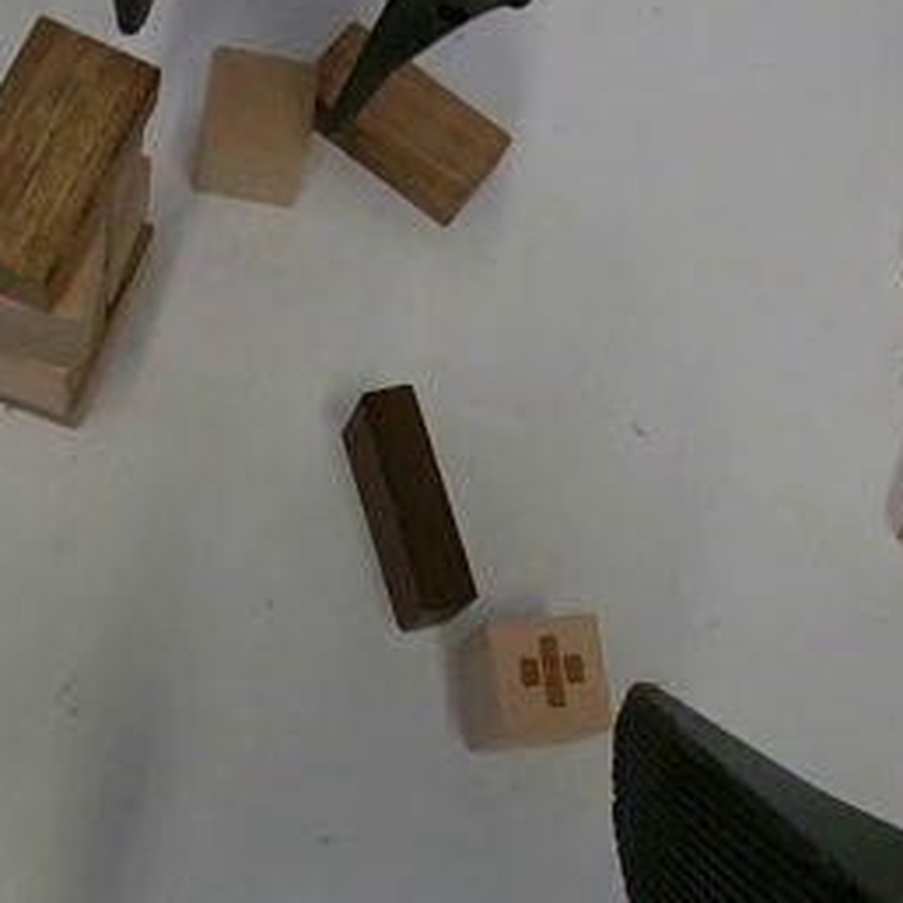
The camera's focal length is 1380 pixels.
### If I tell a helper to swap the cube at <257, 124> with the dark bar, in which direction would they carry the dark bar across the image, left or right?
left

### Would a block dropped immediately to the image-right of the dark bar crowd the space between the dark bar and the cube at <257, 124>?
no

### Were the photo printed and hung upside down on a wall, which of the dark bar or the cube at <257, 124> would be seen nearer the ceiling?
the dark bar

